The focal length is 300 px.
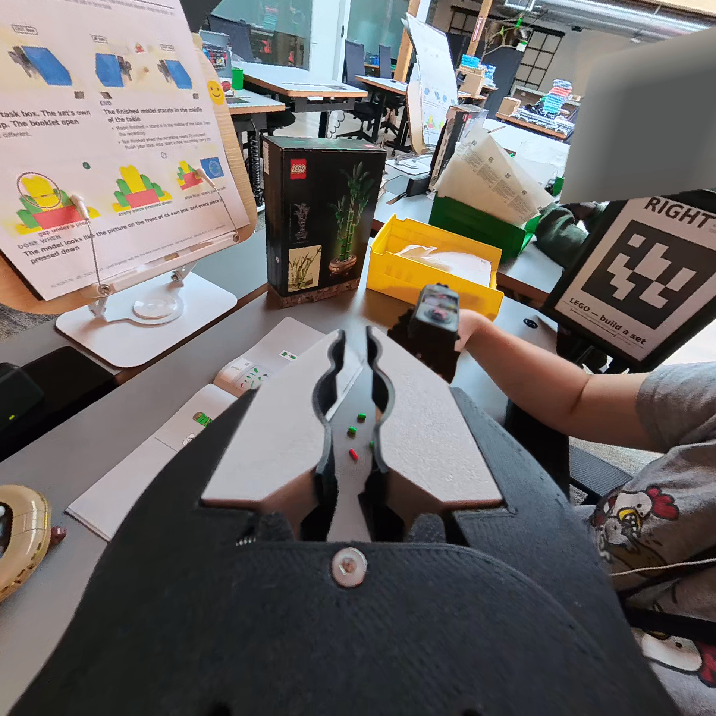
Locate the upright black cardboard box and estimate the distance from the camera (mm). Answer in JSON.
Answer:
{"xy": [321, 217], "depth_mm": 496}

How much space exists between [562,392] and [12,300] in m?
0.649

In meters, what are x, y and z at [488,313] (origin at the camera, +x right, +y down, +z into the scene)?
(0.271, -0.092, 0.623)

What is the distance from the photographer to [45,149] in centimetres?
28.0

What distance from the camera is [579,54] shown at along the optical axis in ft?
15.502

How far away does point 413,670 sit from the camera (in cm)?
4.0

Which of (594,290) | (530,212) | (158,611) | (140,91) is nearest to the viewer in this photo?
(158,611)

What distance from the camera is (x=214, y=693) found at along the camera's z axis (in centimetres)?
3.8

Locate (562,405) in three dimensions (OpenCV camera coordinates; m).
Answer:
(0.300, 0.070, 0.440)

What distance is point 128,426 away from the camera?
1.217 feet

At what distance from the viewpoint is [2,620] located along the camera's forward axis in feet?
0.806

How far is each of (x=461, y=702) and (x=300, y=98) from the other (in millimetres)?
2883

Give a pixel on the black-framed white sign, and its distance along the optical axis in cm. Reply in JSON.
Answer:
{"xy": [639, 279], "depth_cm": 57.0}

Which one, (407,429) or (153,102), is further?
(153,102)

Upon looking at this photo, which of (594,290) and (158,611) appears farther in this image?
(594,290)

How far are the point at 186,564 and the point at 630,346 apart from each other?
0.818 metres

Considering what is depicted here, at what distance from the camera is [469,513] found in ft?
0.203

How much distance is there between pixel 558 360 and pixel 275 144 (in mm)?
498

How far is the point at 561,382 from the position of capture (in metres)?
0.433

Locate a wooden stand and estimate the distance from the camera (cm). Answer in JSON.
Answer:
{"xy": [249, 200], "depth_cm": 48.2}
